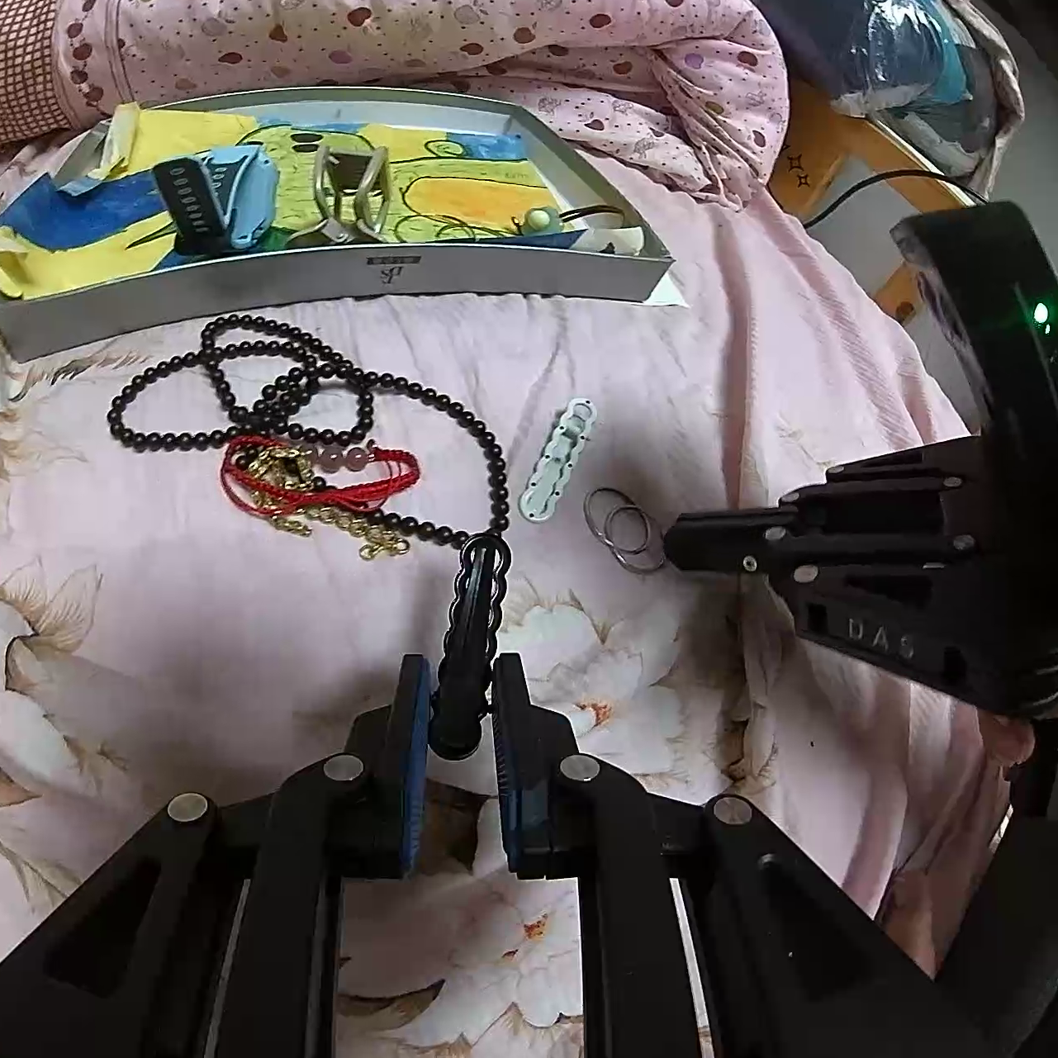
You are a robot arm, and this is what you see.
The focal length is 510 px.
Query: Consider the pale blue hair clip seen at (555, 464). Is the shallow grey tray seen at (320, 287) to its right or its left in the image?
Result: left
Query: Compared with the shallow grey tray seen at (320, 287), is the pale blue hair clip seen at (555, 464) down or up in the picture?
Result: down
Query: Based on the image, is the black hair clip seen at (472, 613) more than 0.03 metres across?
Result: no
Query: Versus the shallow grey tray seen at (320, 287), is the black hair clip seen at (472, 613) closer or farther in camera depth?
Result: closer
